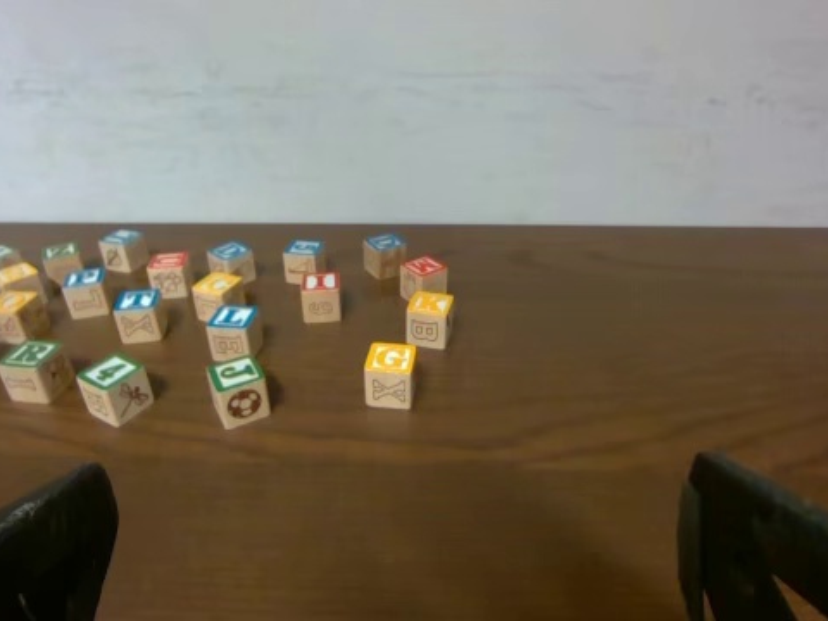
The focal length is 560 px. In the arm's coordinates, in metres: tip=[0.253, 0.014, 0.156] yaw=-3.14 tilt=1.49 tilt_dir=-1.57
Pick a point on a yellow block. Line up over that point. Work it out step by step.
Yellow block: at (388, 359)
Spot straight below the gripper: below the picture
Gap right in the picture ≈ -0.005 m
Gap up in the picture ≈ 0.228 m
Picture right, in the arm's axes = (cos(yaw), sin(yaw)) = (cos(-3.14), sin(-3.14)) = (-1.000, -0.002)
Picture up, in the arm's axes = (-sin(yaw), cos(yaw)) = (0.002, -1.000)
Move = gap right × picture right + gap up × picture up = -0.005 × (-1.000, -0.002) + 0.228 × (0.002, -1.000) = (0.005, -0.228) m
New position = tip + move = (0.253, 0.014) + (0.005, -0.228) = (0.258, -0.214) m
Distance to move = √(0.005² + (-0.228)²) = 0.228 m
Lined up before moving (within 0.02 m)? 0.228 ≥ 0.02, so no
